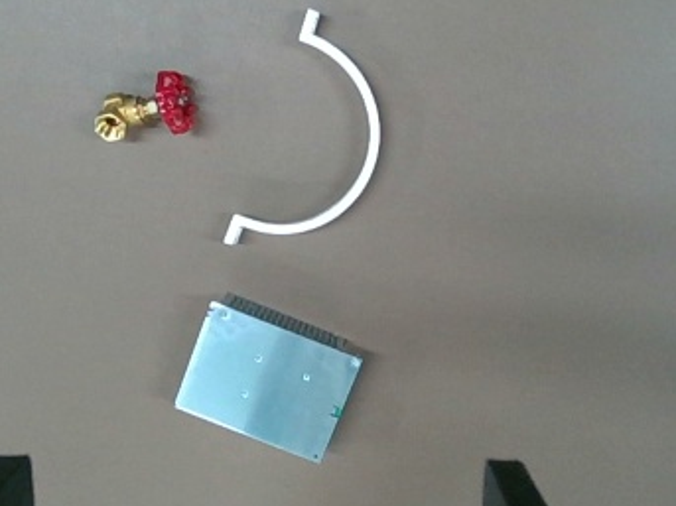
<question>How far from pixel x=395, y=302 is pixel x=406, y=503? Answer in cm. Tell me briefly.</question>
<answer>The 3D distance between pixel x=406, y=503 and pixel x=395, y=302 comes to 18.3 cm.</answer>
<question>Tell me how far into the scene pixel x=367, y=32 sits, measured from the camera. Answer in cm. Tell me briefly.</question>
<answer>Measured from the camera, pixel x=367, y=32 is 60.4 cm away.</answer>
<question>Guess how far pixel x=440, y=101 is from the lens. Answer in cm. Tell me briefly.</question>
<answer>Relative to the camera, pixel x=440, y=101 sits at a depth of 61.3 cm.</answer>
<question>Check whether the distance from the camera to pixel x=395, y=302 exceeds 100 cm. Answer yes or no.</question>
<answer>no</answer>
